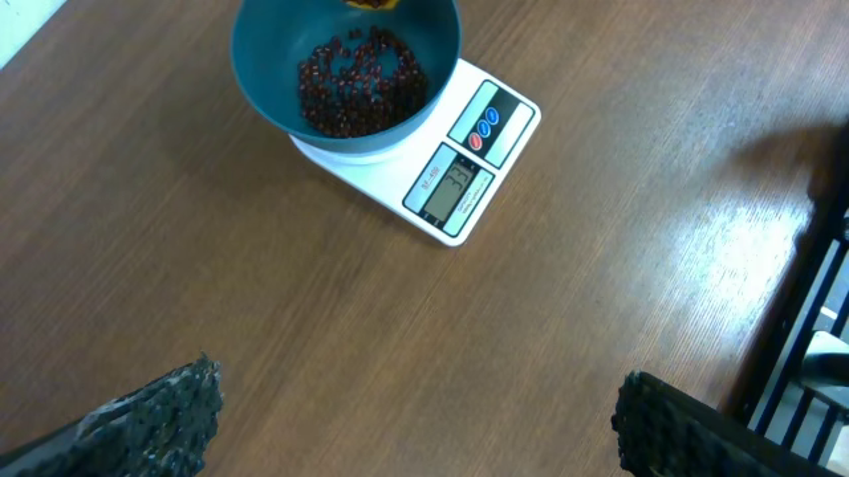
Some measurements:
How far is the scale at <457, 167> laterally from where the fingertips are in metres?
right by 0.027m
The scale at <457, 167> — depth in metres?
0.377m
